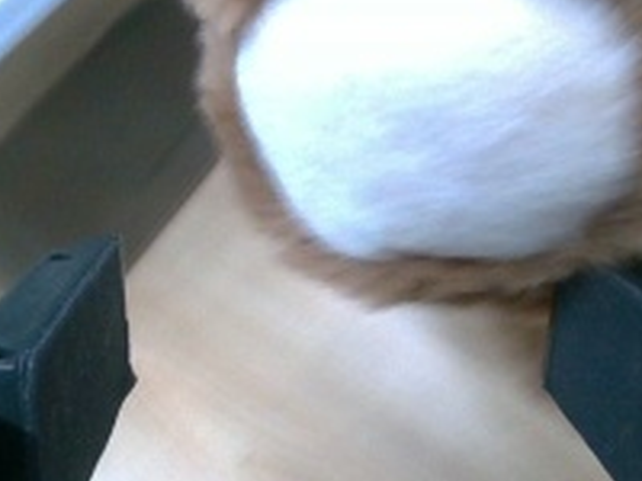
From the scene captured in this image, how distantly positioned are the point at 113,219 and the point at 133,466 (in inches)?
4.31

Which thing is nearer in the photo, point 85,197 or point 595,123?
point 595,123

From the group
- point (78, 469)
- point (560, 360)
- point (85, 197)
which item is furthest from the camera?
point (85, 197)

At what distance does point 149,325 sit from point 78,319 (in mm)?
180

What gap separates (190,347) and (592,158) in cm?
18.7

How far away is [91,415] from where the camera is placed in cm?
8.7

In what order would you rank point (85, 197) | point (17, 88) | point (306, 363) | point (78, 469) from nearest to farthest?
point (78, 469) < point (306, 363) < point (85, 197) < point (17, 88)

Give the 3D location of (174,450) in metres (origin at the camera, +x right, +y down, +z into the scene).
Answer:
(-0.049, 0.070, 0.229)

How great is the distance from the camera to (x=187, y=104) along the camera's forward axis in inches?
12.71

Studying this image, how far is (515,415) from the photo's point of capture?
21.1 centimetres

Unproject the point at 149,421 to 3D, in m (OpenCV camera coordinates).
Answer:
(-0.060, 0.063, 0.237)

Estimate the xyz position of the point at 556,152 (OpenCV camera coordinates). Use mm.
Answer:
(28, -11, 87)

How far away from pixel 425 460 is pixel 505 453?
0.076ft

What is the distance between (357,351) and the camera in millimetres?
234

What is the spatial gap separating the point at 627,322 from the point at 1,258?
27.2 centimetres

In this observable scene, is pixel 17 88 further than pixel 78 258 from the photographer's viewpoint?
Yes

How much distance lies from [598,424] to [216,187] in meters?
0.215

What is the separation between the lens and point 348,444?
0.218m

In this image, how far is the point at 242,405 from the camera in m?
0.233

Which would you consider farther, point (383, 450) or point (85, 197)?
point (85, 197)

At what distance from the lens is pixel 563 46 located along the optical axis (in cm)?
8.4

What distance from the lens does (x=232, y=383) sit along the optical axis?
23.8 centimetres

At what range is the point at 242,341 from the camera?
246 millimetres
